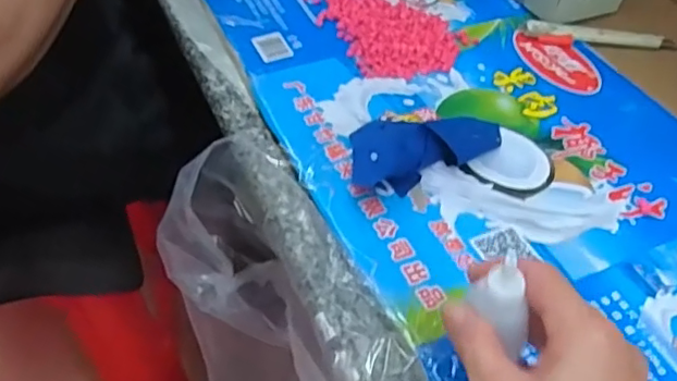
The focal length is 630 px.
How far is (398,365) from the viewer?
1.159ft

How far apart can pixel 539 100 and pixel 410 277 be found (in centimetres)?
20.8

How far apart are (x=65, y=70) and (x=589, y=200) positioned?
0.508 metres

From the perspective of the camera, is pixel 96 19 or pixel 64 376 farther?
pixel 64 376

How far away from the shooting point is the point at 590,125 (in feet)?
1.589

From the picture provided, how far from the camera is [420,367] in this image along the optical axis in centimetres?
34.8

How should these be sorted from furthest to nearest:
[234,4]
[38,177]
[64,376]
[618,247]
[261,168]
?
[64,376]
[38,177]
[234,4]
[261,168]
[618,247]

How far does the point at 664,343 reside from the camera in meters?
0.365

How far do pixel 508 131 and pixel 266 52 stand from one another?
0.208 metres

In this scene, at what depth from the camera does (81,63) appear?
0.651m

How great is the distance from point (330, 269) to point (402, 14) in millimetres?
266

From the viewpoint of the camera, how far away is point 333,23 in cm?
55.4

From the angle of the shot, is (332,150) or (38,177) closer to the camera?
(332,150)

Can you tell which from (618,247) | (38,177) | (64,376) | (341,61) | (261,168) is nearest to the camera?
(618,247)

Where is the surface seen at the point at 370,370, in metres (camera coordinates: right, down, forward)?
(0.018, 0.101, 0.355)

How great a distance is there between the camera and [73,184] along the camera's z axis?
0.680 m

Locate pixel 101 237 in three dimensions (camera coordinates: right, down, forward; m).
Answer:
(-0.272, 0.054, 0.725)

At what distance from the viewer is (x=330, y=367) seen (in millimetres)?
359

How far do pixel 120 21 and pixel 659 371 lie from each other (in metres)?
0.635

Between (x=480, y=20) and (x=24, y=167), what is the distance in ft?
1.542

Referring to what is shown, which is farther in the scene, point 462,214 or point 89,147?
point 89,147

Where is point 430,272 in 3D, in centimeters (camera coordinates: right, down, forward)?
(5.6, 5.0, 38.8)

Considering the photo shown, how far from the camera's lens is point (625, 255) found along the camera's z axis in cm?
40.6
